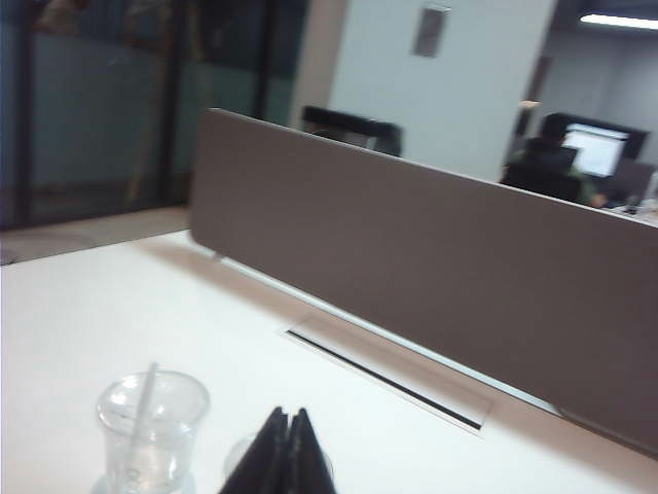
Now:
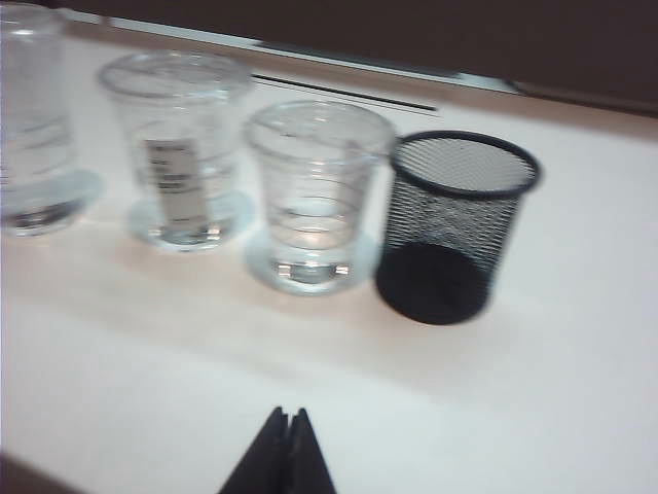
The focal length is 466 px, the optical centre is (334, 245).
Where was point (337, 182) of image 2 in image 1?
out of view
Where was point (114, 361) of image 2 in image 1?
out of view
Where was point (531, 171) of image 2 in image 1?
out of view
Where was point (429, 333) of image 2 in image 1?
out of view
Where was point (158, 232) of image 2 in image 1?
out of view
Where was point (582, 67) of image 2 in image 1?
[616, 412]
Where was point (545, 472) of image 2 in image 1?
out of view
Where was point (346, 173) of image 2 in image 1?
out of view
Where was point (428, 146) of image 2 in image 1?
out of view
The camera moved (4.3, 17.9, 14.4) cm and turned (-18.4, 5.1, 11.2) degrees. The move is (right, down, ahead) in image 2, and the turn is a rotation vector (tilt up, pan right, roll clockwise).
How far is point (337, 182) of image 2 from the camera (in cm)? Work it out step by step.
Match in image 1: out of view, so can't triangulate
Depth by eye: about 26.5 cm
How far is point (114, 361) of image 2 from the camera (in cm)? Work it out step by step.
Match in image 1: out of view, so can't triangulate
Depth by eye: about 26.3 cm
